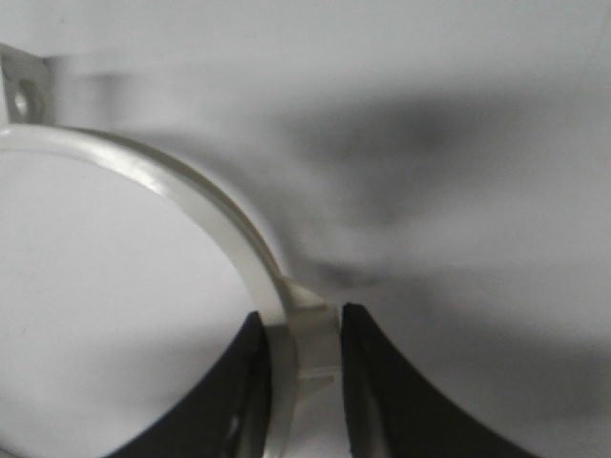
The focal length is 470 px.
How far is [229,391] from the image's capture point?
7.8 cm

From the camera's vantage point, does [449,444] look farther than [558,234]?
No

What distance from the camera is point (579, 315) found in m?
0.139

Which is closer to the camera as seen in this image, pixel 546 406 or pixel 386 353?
pixel 386 353

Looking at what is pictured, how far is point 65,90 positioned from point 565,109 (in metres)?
0.143

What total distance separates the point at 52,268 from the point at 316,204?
82 mm

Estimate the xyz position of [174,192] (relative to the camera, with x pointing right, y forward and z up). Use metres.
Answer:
(-0.028, 0.102, 0.006)

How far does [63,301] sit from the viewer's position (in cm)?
14.4

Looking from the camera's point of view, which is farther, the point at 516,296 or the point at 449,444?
the point at 516,296

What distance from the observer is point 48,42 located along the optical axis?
13.6cm

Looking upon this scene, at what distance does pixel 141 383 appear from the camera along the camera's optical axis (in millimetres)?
146

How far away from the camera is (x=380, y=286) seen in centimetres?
14.0

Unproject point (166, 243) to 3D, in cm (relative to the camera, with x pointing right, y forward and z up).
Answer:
(-4.1, 14.1, -0.8)

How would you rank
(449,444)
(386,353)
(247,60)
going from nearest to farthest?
(449,444) → (386,353) → (247,60)

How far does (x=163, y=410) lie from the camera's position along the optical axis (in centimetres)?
14.6

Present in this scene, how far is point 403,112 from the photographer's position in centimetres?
13.5

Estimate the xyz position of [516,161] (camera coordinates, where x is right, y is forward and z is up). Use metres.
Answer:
(0.061, 0.136, 0.016)

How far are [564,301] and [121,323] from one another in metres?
0.132

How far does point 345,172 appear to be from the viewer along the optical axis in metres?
0.137

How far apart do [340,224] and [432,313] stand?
1.51 inches

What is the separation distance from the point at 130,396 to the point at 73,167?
0.072m

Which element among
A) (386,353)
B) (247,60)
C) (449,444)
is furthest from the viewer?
(247,60)
